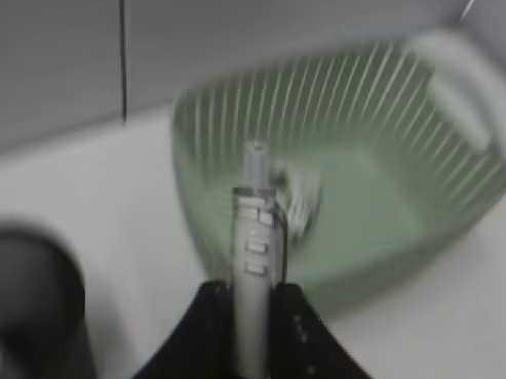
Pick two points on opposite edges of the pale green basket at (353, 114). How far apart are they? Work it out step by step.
Actual size ≈ 17.9 cm
Opposite edges: (300, 57), (381, 287)
Apparent size = √((381 − 300)² + (287 − 57)²) = 244 px
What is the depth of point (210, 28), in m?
0.42
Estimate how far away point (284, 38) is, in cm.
47.6
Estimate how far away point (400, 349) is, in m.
0.34
